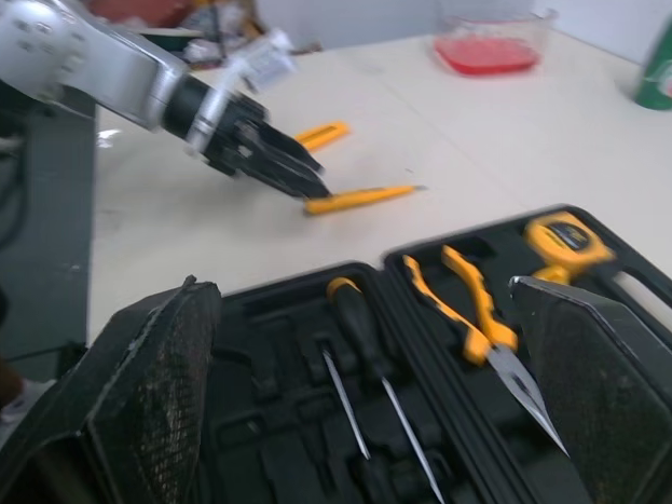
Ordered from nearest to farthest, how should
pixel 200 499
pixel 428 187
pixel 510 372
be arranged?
1. pixel 200 499
2. pixel 510 372
3. pixel 428 187

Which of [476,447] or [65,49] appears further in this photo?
[65,49]

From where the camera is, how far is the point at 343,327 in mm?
285

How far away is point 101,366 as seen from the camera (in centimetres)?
6.0

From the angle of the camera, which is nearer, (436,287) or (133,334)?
(133,334)

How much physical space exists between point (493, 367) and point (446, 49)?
0.57 metres

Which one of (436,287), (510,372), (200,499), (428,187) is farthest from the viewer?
(428,187)

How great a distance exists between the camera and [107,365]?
0.06 meters

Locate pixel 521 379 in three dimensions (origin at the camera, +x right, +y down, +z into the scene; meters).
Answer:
(0.111, 0.076, 0.253)

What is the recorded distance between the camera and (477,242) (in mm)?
340

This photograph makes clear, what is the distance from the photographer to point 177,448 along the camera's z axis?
0.227 ft

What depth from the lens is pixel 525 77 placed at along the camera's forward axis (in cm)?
62.9

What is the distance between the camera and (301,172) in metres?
0.34

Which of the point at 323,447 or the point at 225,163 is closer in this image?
the point at 323,447

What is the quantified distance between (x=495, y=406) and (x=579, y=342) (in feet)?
0.63

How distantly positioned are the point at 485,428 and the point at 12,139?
0.39 meters

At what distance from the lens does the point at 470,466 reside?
0.717 feet

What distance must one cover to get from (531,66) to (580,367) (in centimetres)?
67.8

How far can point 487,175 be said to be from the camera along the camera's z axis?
1.458ft

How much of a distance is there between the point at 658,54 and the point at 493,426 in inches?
21.50

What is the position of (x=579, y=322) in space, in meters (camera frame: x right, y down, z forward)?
(0.042, 0.012, 0.074)

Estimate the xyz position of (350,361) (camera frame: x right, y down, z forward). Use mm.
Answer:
(8, 69, 271)

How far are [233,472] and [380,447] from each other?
0.266 ft
